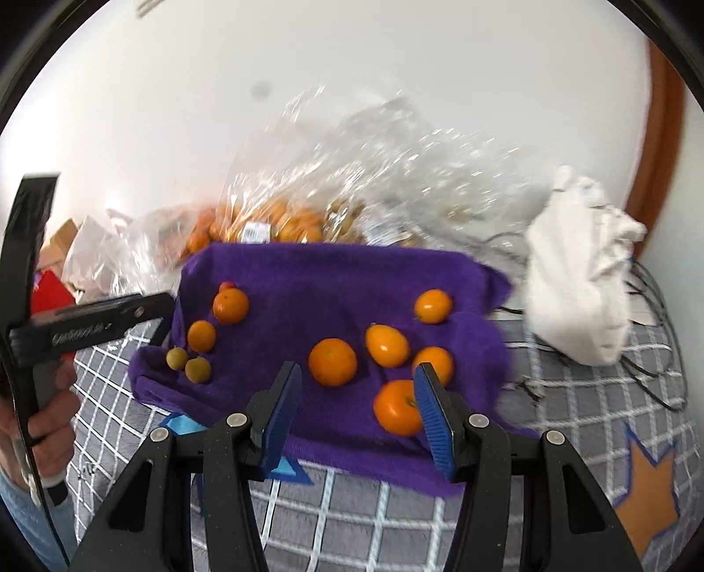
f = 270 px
Estimate depth: the white bag at (581, 282). [millimeters] A rough figure will do. Write numbers in words.
One hundred seventy-seven millimetres
Distance of the surface at (327, 306) from the lens? [millimeters] A rough figure will do. Write numbers in words.
Two hundred eighty-one millimetres
Of the two, the surface at (323, 300) and the surface at (483, 305), which is closest to the camera?
The surface at (483, 305)
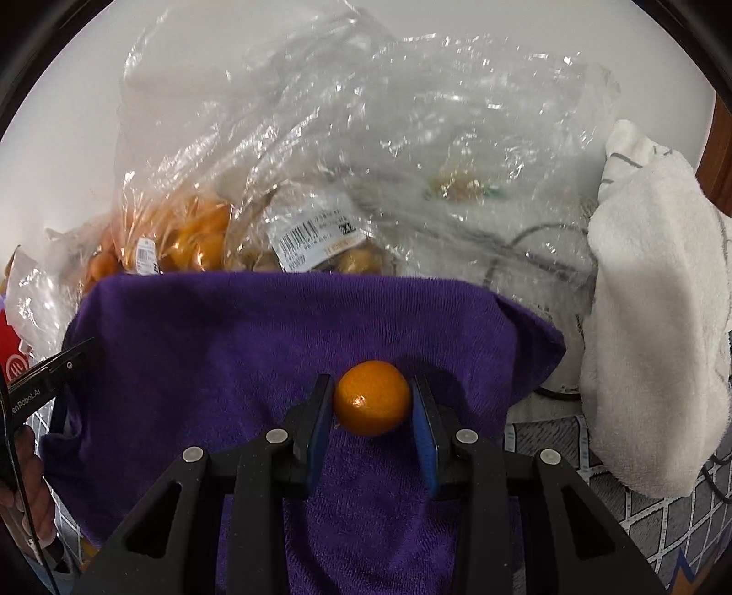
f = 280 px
Estimate depth: the surface at (589, 382). [millimeters] A rough figure will do. Write numbers in words.
One hundred seven millimetres
Distance of the surface at (346, 465) from the lens? [millimeters] A rough figure will do. Write numbers in words.
One hundred eighteen millimetres
Of the two, the surface at (155, 221) and the surface at (383, 229), which is closest to the camera?
The surface at (383, 229)
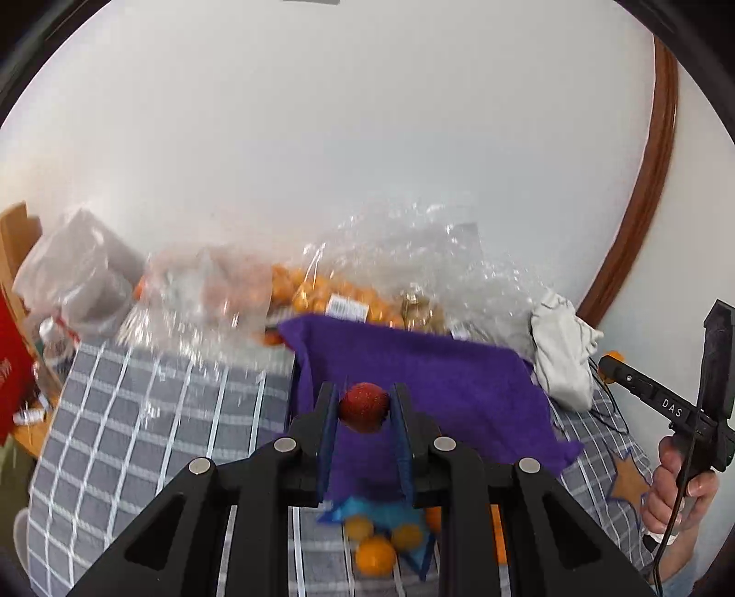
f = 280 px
Estimate depth: the surface at (285, 85). [millimeters] A rough figure will do. Write numbers in words.
Two hundred eighty-seven millimetres
Distance of the small red fruit at (364, 407) from the lens? [millimeters] A rough figure will do. Write numbers in words.
One hundred twelve millimetres
Of the two, the purple towel at (441, 381) and the grey checked bedspread at (138, 441), which is closest to the camera?
The grey checked bedspread
